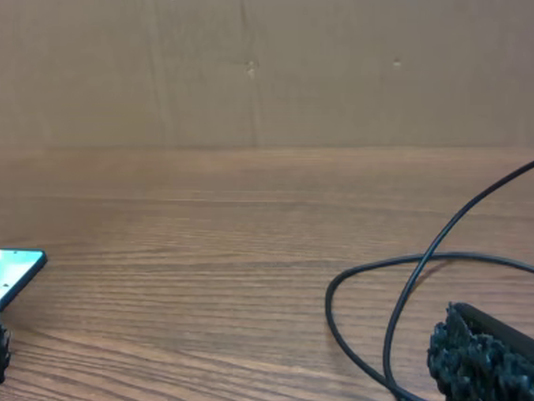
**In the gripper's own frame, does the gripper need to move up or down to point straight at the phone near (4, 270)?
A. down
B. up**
A

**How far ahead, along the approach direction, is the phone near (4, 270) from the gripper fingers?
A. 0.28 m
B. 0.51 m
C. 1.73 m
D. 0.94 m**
A

